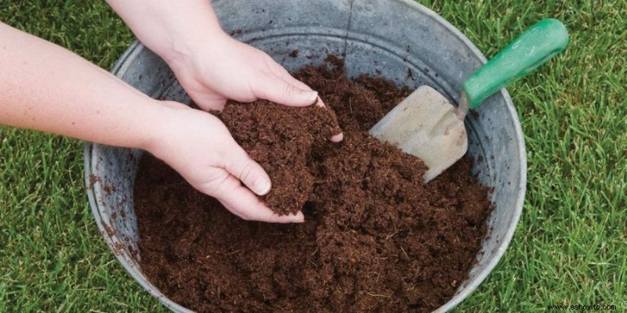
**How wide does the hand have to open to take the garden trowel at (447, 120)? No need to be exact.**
8cm

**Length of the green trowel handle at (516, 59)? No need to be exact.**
12cm

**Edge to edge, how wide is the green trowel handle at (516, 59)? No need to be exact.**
3cm

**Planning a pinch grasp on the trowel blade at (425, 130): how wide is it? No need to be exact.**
9cm

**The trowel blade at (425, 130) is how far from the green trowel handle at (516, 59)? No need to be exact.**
15cm

